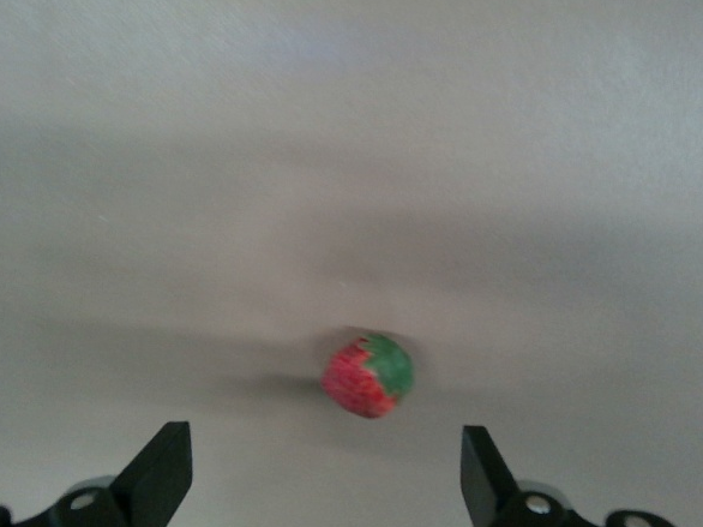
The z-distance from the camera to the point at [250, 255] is 18.8 centimeters.
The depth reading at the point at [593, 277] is 18.9 centimeters.
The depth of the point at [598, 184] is 17.8 centimeters.
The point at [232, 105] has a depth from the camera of 17.2 centimeters.
